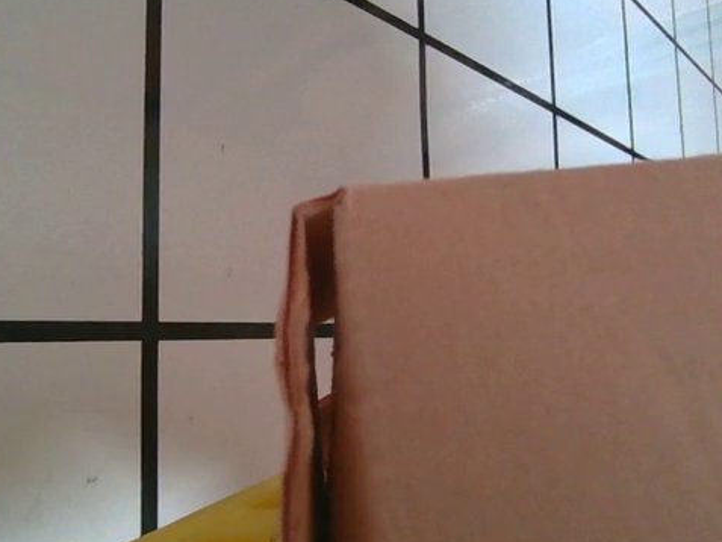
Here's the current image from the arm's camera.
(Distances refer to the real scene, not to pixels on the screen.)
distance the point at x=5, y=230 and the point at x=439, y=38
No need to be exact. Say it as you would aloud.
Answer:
Six inches.
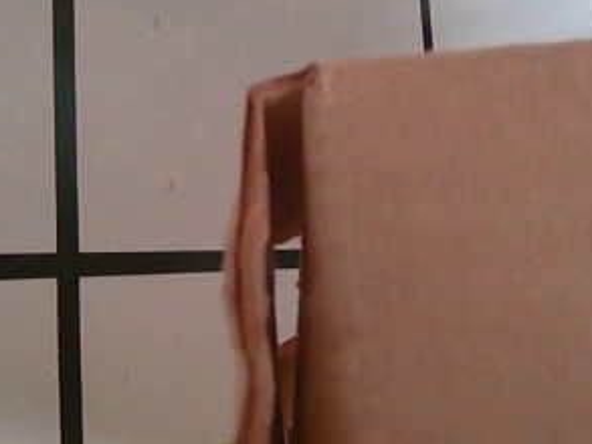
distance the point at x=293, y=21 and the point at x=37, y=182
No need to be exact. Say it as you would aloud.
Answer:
Three inches.
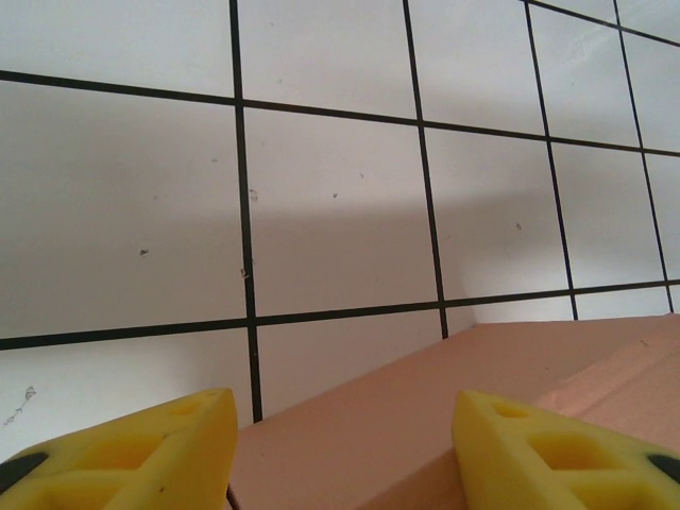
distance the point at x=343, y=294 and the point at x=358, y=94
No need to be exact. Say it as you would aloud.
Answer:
Four inches.
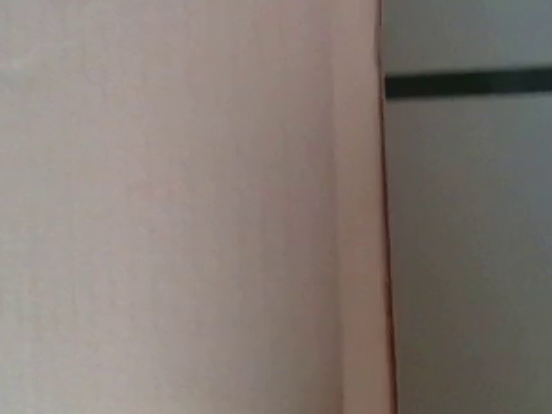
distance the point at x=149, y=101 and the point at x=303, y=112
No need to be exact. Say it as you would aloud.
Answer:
One inch.
